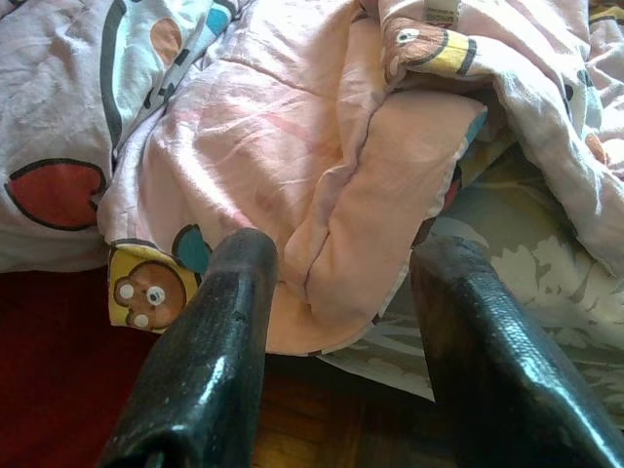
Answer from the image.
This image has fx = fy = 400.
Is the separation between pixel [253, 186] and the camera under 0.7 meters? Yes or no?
Yes
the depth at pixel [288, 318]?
~0.264 meters
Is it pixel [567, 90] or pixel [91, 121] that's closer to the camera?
Pixel [567, 90]
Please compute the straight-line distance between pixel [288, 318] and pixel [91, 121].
~0.190 meters
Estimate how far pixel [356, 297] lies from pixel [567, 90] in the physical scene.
~0.175 meters
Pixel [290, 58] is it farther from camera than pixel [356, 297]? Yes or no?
Yes
